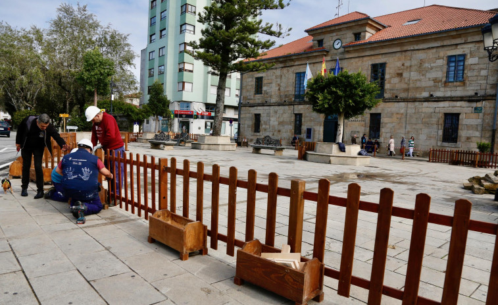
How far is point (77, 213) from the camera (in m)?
4.645
